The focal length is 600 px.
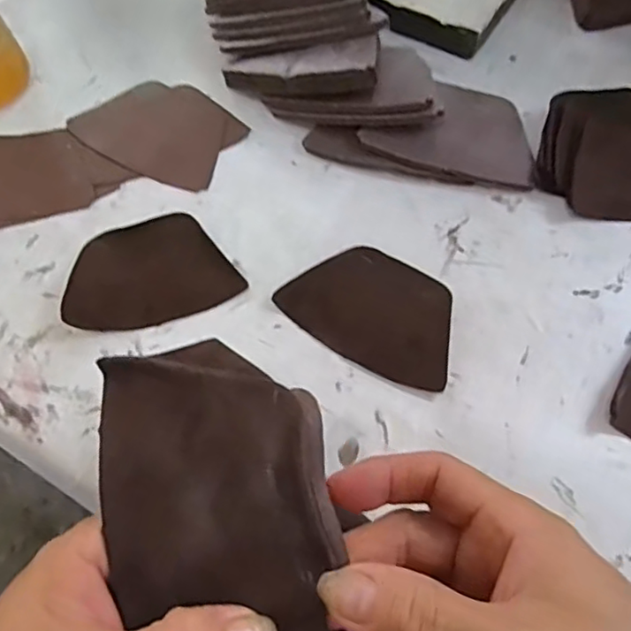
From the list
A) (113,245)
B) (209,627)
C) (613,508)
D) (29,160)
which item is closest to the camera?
(209,627)

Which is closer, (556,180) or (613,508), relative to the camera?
(613,508)

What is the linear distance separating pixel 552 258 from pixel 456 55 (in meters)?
0.19

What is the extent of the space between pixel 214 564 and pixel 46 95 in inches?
15.54

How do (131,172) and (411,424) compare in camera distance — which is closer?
(411,424)

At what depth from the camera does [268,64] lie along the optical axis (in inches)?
16.64

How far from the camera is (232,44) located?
1.467 ft

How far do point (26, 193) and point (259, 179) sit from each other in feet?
0.52

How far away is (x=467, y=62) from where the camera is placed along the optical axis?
465 mm

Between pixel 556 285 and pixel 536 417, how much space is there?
0.09m

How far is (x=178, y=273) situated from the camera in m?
0.38

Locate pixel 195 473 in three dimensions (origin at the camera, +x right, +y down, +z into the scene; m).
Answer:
(-0.040, 0.053, 0.202)

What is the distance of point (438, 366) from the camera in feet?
1.14

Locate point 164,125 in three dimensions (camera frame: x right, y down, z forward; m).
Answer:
(-0.109, -0.138, 0.437)

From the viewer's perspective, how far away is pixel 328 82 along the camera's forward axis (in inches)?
15.77

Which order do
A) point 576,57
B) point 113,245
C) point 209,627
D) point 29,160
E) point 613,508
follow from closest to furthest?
point 209,627 → point 613,508 → point 113,245 → point 29,160 → point 576,57

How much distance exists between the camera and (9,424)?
0.34 m

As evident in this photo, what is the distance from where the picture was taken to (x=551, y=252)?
1.269 ft

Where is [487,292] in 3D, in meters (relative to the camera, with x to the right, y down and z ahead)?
(0.106, -0.014, 0.372)

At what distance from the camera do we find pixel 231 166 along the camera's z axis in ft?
1.39

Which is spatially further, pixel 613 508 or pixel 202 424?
pixel 613 508

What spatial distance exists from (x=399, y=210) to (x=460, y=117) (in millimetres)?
85

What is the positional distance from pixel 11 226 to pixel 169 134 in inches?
4.89
